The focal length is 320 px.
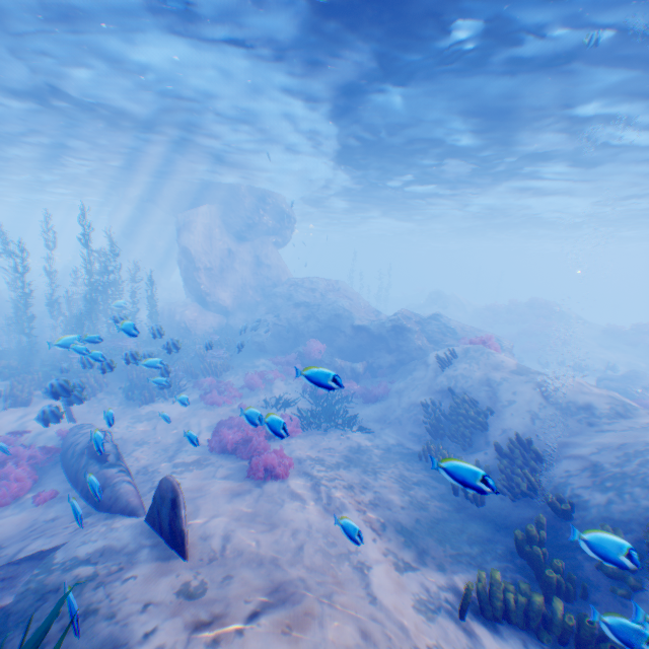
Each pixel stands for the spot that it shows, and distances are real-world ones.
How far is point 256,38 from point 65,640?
13.0 metres

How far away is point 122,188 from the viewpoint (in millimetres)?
30281

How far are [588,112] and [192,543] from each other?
1821 cm

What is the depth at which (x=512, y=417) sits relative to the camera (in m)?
10.2

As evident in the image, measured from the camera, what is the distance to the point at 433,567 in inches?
229

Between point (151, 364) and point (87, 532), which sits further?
point (151, 364)

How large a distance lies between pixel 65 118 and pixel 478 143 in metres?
19.9

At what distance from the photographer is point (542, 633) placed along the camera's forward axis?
4715mm

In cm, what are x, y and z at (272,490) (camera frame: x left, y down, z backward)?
(120, 382, -748)

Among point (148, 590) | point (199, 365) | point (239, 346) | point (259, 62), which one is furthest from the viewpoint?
point (199, 365)

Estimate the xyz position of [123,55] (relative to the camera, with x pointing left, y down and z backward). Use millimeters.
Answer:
(6479, -8666, -10445)

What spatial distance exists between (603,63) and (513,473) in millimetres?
12078

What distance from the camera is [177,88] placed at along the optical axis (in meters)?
12.3

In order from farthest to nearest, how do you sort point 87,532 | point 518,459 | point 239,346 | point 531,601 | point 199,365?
point 199,365, point 239,346, point 518,459, point 87,532, point 531,601

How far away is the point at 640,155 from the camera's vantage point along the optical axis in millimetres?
16172

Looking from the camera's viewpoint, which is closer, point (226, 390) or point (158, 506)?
point (158, 506)

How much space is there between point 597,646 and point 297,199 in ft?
105

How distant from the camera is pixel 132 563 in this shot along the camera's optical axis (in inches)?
181

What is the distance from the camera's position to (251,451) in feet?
32.6

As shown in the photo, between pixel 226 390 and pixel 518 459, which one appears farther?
pixel 226 390

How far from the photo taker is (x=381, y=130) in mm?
14914

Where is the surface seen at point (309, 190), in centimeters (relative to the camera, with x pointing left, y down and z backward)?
(123, -1123, -2712)

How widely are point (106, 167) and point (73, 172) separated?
452 cm
